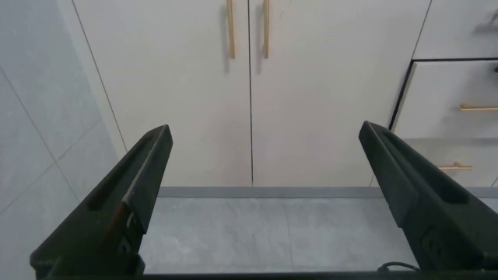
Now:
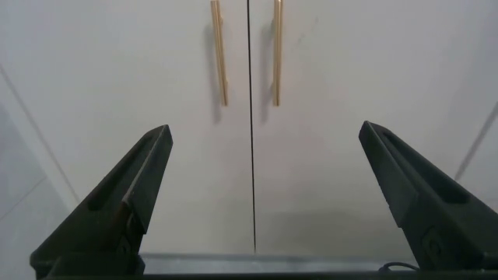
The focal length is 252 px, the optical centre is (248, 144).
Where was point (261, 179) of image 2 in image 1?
[257, 117]
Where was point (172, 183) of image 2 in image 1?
[193, 121]
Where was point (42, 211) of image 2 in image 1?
[99, 141]
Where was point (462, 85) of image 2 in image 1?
[385, 45]
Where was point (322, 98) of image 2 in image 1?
[296, 54]
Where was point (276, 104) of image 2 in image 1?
[266, 57]
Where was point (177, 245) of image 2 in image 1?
[192, 178]
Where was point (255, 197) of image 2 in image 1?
[252, 133]
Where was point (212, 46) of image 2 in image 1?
[225, 18]
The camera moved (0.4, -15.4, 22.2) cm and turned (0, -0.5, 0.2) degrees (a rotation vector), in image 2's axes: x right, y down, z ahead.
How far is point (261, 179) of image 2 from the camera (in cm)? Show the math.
Same point in image 1: (257, 117)
Lens distortion: small
Without the rotation = (257, 117) rotated by (0, 0.5, -0.2) degrees = (259, 117)
Parallax in y = 117 - 179 = -62 px
Pixels from centre = 117 - 144 = -27 px
Depth = (focal length × move down - pixels from centre × move ahead) / parallax = (252 × (-15.4) - (-27) × 22.2) / (-62) = (-3880.8 - (-599.4)) / (-62) = -3281.4 / (-62) = 52.9 cm
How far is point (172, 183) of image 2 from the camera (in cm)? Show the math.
Same point in image 1: (193, 121)
Lens distortion: small
Without the rotation = (193, 121) rotated by (0, 0.5, -0.2) degrees = (195, 121)
Parallax in y = 121 - 183 = -62 px
Pixels from centre = 121 - 144 = -23 px
Depth = (focal length × move down - pixels from centre × move ahead) / parallax = (252 × (-15.4) - (-23) × 22.2) / (-62) = (-3880.8 - (-510.6)) / (-62) = -3370.2 / (-62) = 54.4 cm
